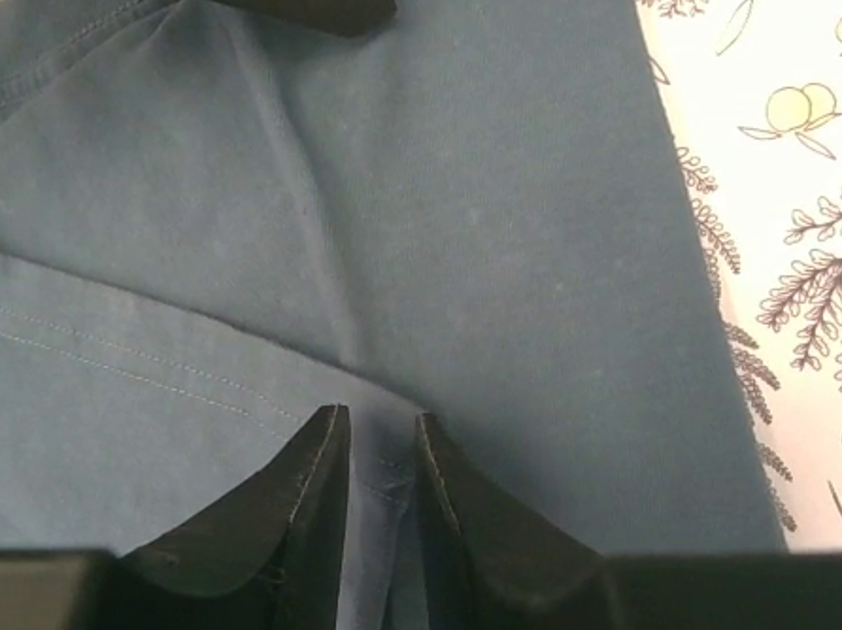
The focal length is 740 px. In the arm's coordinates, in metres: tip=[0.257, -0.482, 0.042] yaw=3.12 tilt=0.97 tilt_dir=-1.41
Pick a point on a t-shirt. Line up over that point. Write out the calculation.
T-shirt: pixel (123, 225)
Going straight down, the gripper lands at: (395, 421)
Gap right in the image ≈ -0.072 m
Gap up in the image ≈ 0.047 m
Image right, in the arm's axes = (cos(yaw), sin(yaw)) = (cos(3.12), sin(3.12)) = (-1.000, 0.022)
Image up, in the arm's axes = (-sin(yaw), cos(yaw)) = (-0.022, -1.000)
Move = gap right × image right + gap up × image up = -0.072 × (-1.000, 0.022) + 0.047 × (-0.022, -1.000) = (0.071, -0.049) m
Goal = tip + move = (0.257, -0.482) + (0.071, -0.049) = (0.328, -0.531) m
Length of the move = √(0.071² + (-0.049)²) = 0.086 m
Lined up before the move (within 0.02 m)? 0.086 ≥ 0.02, so no
